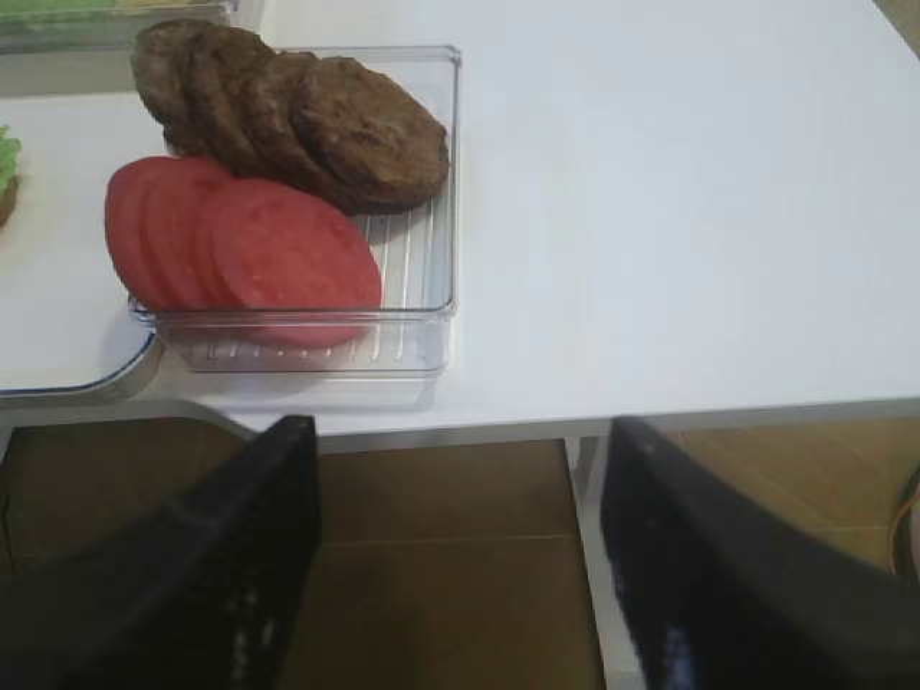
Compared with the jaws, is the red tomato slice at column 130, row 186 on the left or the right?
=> left
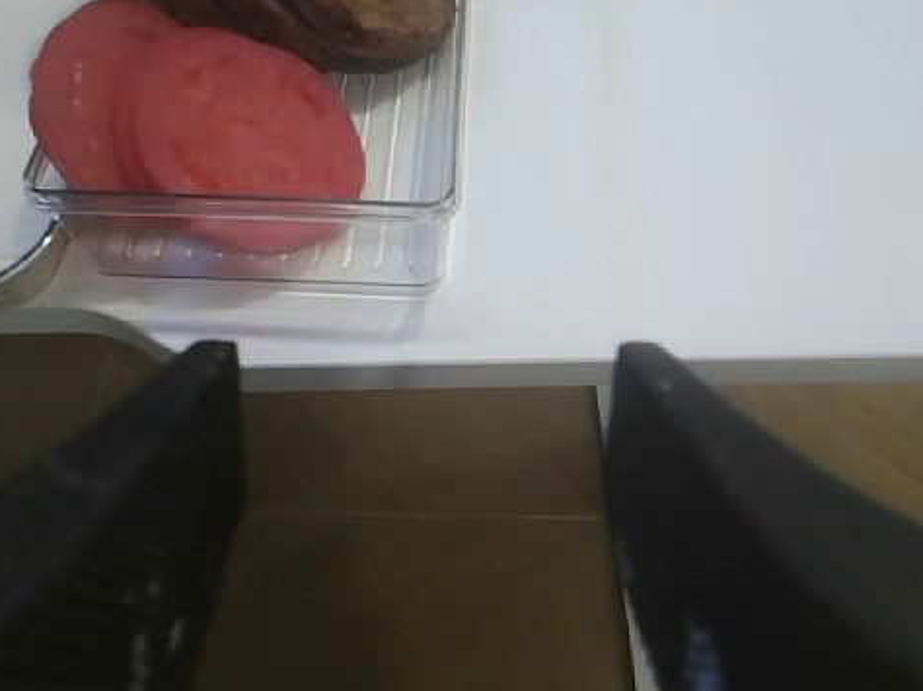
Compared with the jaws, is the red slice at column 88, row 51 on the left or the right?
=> left
